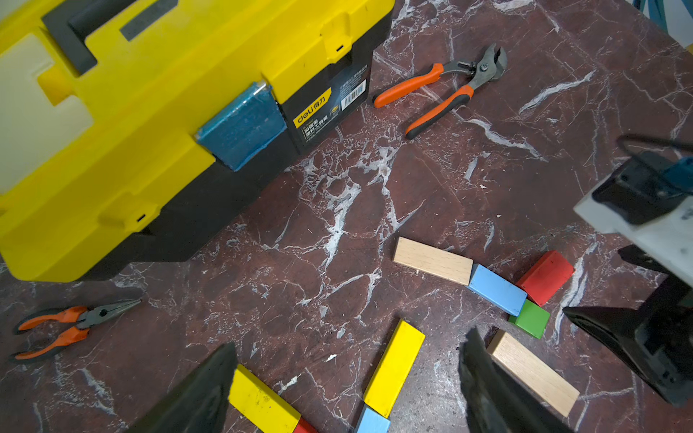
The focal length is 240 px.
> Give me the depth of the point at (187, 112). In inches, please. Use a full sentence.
The point at (187, 112) is at a depth of 7 inches.
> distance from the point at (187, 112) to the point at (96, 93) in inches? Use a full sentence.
From the point at (187, 112) to the point at (96, 93) it is 2 inches.
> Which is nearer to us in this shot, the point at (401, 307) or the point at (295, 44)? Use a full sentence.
Checking the point at (401, 307) against the point at (295, 44), the one with less depth is the point at (295, 44).
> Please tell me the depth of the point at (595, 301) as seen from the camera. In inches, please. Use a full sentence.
The range from the camera to the point at (595, 301) is 11 inches.
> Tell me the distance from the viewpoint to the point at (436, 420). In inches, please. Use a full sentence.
The camera's distance to the point at (436, 420) comes out to 11 inches.
